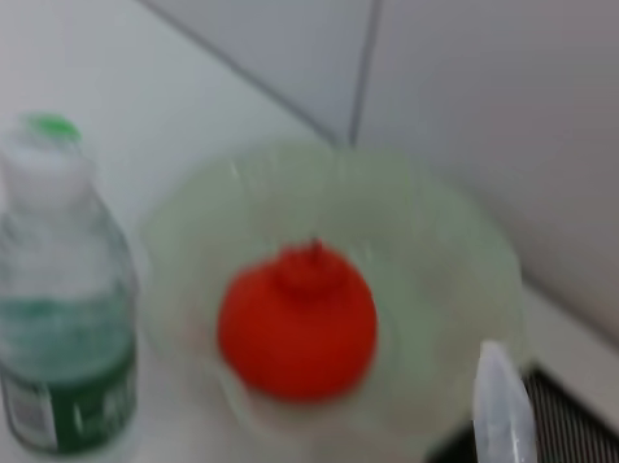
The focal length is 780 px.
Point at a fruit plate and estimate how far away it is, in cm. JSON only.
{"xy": [439, 269], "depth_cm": 48.1}
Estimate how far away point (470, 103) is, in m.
0.504
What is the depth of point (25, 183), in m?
0.273
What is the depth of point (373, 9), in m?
0.533
